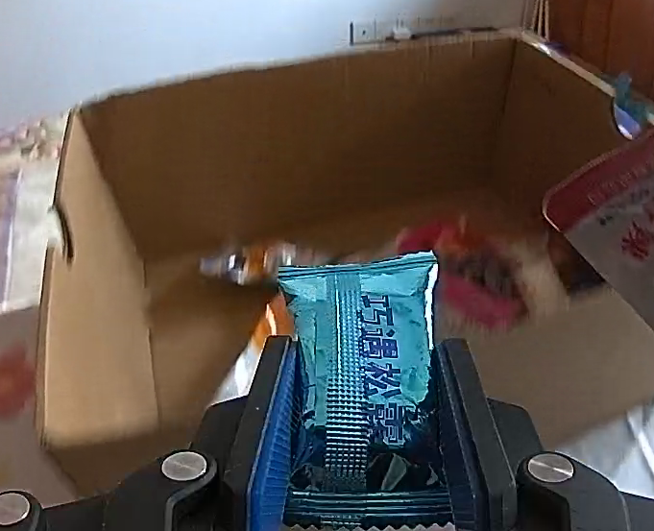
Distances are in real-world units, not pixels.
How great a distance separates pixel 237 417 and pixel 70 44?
6.135 ft

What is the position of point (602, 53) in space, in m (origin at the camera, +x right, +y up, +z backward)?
(0.874, 0.661, -1.648)

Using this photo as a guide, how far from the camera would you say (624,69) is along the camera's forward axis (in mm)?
1575

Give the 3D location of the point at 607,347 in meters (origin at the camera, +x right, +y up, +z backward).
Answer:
(0.105, -0.033, -0.205)

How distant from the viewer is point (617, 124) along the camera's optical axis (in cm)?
29.4

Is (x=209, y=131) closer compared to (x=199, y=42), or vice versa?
(x=209, y=131)

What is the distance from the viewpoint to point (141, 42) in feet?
5.600

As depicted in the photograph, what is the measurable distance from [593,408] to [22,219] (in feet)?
2.676

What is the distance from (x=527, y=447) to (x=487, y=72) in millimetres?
331

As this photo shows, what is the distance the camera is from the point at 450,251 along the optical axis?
1.104ft

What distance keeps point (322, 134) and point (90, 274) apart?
0.568ft

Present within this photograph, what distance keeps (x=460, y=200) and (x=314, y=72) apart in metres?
0.147

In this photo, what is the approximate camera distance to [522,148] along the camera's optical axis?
0.382 m

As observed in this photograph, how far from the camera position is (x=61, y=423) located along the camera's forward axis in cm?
16.0

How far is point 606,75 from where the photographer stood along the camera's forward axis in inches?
64.77

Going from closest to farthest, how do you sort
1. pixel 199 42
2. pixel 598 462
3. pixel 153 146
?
1. pixel 598 462
2. pixel 153 146
3. pixel 199 42

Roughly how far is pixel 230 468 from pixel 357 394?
3.4cm

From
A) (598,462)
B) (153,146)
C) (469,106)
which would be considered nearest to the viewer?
(598,462)

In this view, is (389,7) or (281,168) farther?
(389,7)

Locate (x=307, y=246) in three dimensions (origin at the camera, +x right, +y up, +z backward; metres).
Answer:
(-0.013, 0.012, -0.387)

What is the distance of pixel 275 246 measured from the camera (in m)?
0.386

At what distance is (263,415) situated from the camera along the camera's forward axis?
0.097 m

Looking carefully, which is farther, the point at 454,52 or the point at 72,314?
the point at 454,52
